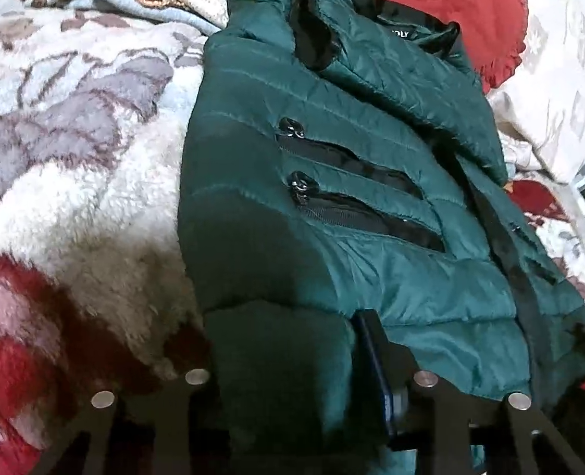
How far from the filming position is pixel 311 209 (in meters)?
0.133

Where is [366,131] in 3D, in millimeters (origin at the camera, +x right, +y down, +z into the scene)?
(50, -73, 209)

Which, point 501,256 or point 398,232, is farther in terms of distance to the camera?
point 501,256

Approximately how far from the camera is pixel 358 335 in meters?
0.096

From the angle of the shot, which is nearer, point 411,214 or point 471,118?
point 411,214

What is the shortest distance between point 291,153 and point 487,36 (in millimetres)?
490

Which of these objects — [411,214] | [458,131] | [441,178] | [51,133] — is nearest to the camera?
[51,133]

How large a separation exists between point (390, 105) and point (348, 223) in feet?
0.548

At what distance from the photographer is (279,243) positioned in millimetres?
104

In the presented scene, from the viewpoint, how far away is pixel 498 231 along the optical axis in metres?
0.217

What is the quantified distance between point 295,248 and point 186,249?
0.036 meters

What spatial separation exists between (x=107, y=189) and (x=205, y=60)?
12.3 centimetres

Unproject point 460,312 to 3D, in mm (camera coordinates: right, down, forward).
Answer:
(83, 37, 142)

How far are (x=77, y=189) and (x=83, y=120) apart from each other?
0.039m

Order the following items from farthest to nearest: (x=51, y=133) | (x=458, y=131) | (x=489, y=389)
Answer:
(x=458, y=131) → (x=489, y=389) → (x=51, y=133)

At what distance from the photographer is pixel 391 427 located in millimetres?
62

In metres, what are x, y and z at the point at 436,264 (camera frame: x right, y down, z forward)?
(0.073, 0.013, 0.151)

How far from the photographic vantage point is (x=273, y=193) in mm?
121

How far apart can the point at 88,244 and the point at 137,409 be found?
6.3 centimetres

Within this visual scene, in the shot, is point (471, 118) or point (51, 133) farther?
point (471, 118)

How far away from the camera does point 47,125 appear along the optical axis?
0.110 m

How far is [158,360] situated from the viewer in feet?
0.334

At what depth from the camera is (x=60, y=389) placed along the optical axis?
0.249ft
